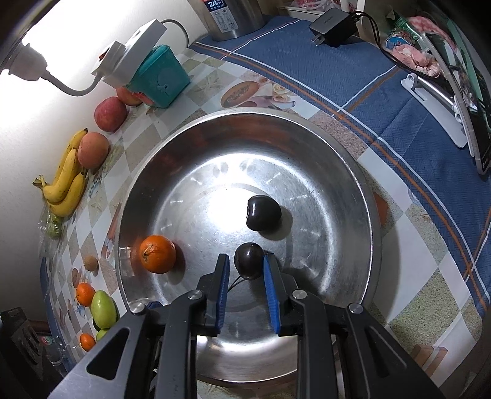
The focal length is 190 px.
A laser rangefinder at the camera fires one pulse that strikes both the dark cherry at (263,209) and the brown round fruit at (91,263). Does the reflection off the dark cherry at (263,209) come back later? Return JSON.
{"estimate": "no"}
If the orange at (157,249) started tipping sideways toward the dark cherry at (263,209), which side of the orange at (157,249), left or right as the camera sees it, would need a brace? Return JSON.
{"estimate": "right"}
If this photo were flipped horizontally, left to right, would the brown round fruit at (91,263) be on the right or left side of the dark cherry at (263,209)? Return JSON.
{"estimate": "right"}
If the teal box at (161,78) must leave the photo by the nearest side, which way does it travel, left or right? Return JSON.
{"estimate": "left"}
